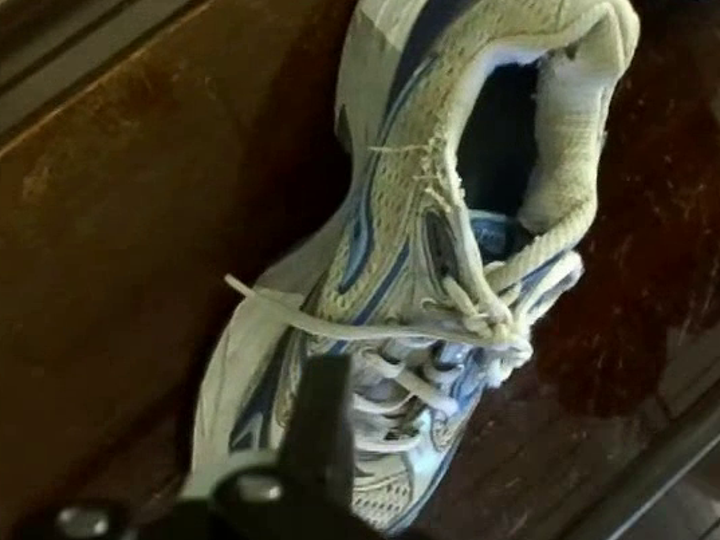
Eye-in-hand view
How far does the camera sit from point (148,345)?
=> ~390 mm
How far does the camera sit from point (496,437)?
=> ~469 mm
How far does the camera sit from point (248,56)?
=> ~378 mm
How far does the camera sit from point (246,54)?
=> ~377 mm
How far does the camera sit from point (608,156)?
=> ~452 mm
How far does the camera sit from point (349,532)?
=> ~102 mm
